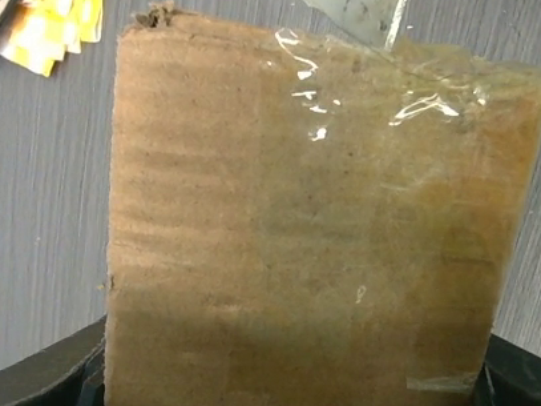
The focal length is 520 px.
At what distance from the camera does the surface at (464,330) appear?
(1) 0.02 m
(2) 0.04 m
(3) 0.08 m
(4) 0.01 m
(3) 0.08 m
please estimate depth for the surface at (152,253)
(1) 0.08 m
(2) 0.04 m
(1) 0.08 m
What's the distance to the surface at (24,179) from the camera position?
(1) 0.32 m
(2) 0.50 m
(2) 0.50 m
